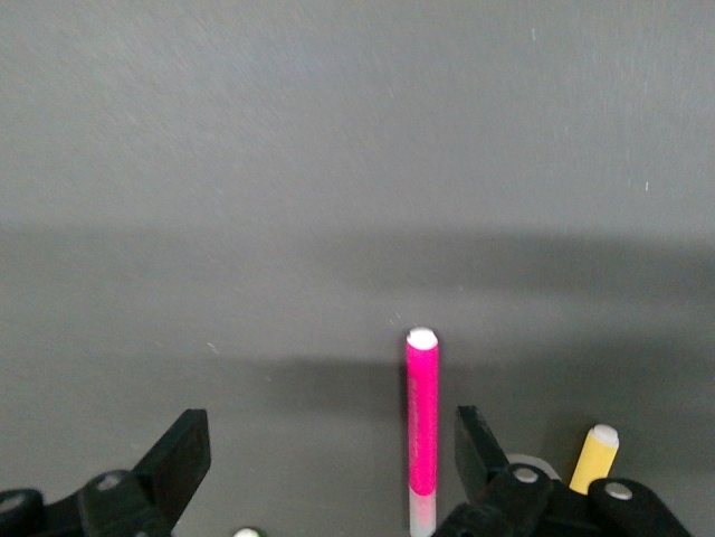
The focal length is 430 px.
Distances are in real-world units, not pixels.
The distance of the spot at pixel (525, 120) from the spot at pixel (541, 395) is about 151 mm.
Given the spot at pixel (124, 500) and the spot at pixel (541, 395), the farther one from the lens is the spot at pixel (541, 395).
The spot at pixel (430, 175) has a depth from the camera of 214 mm.
